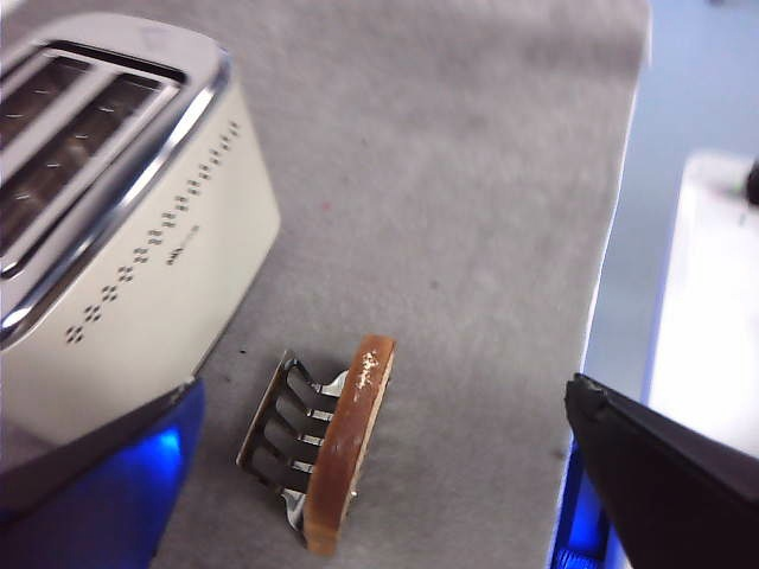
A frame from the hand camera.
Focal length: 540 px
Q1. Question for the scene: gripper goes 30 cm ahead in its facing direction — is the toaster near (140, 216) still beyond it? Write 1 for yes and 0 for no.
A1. 0

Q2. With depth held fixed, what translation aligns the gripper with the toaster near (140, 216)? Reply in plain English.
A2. The sideways and vertical offset from the gripper's axis to the toaster near (140, 216) is 13.6 cm left and 0.3 cm up.

